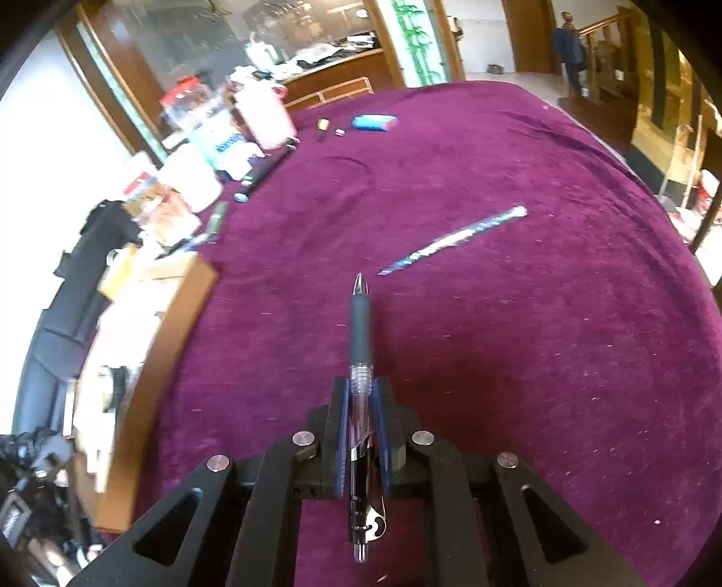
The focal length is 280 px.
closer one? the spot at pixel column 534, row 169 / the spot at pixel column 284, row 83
That would be the spot at pixel column 534, row 169.

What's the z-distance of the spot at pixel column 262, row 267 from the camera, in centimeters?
Maybe 25.7 centimetres.

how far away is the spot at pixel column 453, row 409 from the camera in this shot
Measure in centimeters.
I'd say 13.8 centimetres.

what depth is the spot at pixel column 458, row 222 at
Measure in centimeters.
Roughly 21.0 centimetres.

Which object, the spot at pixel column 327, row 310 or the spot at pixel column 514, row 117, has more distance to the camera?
The spot at pixel column 514, row 117 is deeper.

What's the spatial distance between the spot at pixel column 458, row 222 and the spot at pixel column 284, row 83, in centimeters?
Straight line: 112.0 centimetres.

